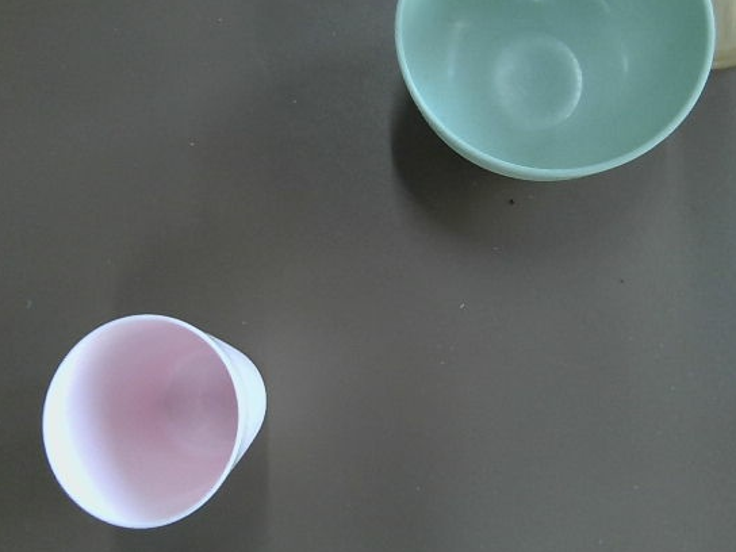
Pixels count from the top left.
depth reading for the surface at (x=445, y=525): 29.9 centimeters.
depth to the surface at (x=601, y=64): 30.3 centimeters.
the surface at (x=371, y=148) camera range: 32.4 centimeters.
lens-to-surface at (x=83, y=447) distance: 24.3 centimeters.
